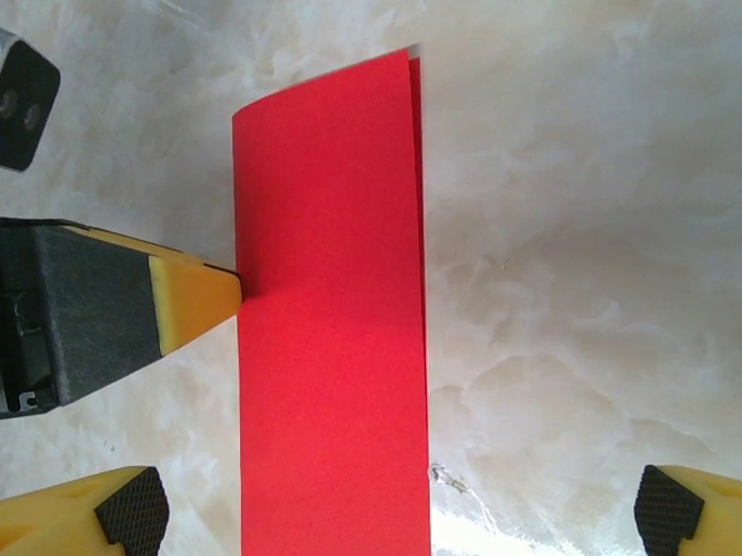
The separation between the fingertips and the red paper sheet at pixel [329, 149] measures 145 mm.
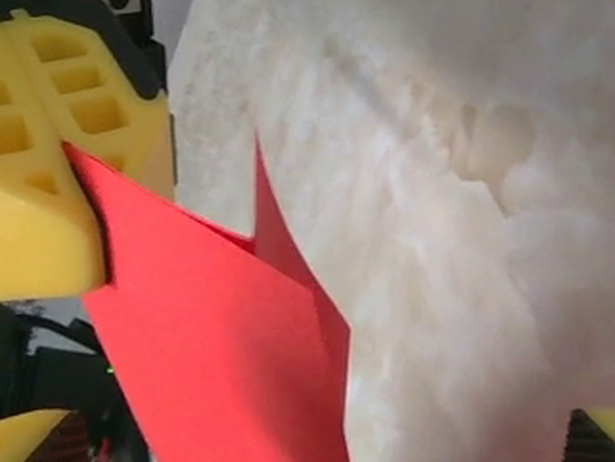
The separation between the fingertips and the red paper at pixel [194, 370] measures 43 mm.
